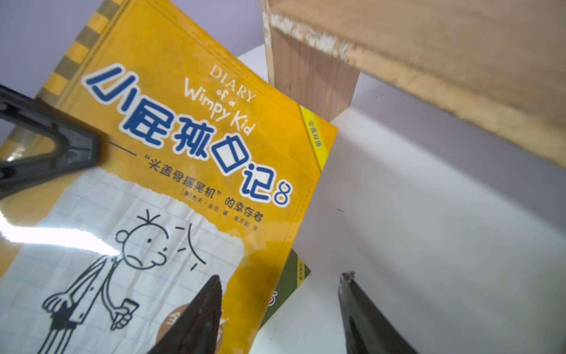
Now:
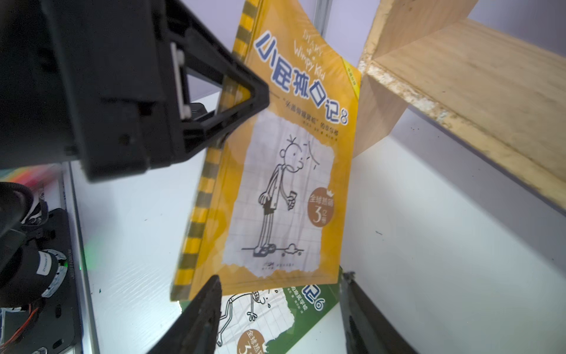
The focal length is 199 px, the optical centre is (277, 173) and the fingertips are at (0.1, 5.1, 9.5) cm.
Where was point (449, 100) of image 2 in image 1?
[350, 30]
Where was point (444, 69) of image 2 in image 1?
[354, 4]
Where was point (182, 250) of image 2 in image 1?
out of view
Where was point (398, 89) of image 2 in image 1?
[300, 33]
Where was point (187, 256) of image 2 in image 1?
out of view
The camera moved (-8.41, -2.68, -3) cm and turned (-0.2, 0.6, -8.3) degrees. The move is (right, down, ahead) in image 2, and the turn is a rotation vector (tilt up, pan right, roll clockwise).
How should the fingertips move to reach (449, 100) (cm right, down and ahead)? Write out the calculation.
Same point in image 1: (350, 30)
Lens distortion: small
With the camera's turn undone = (350, 30) rotated by (0.2, -0.6, 8.3) degrees = (368, 41)
Parallax in x = 368 - 449 = -81 px
Pixels from centre = 368 - 277 = 91 px
Depth = (focal length * move right - pixels from centre * move ahead) / parallax = (199 * (-8.41) - 91 * (-3)) / (-81) = (-1673.59 - (-273)) / (-81) = -1400.59 / (-81) = 17.3 cm
Right of the camera: about 15.1 cm
Down from the camera: about -5.9 cm
Offset = (right, down, depth) - fingertips = (15.1, -5.9, 17.3) - (0.1, 5.1, 9.5) = (15.0, -11.0, 7.8) cm
Between the fingers? no
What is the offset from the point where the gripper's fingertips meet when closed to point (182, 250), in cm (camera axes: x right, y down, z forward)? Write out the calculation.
Same point in image 1: out of view, so can't triangulate
Depth: about 11.3 cm
Right of the camera: about -5.4 cm
Down from the camera: about 4.1 cm
Offset = (right, down, depth) - fingertips = (-5.4, 4.1, 11.3) - (0.1, 5.1, 9.5) = (-5.5, -1.0, 1.8) cm
Between the fingers? no
